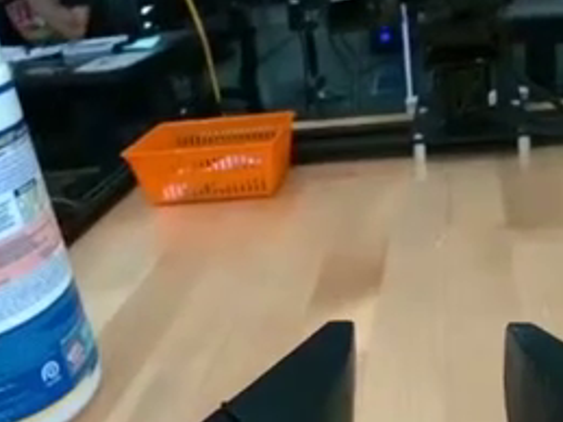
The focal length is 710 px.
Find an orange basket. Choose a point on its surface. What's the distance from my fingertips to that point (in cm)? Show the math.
Where the fingertips would meet: at (434, 356), depth ≈ 11.0 cm
Orange basket: at (201, 159), depth ≈ 67.4 cm
Ahead = object depth − fingertip depth = 67.4 − 11.0 = 56.4 cm
Right of the fingertips ≈ -17.1 cm
Down from the fingertips ≈ -8.9 cm
Total distance = √(ahead² + right² + down²) = √(56.4² + (-17.1)² + (-8.9)²) = 59.6 cm
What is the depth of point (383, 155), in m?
0.756
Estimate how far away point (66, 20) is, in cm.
248.4
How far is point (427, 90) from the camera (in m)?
0.731
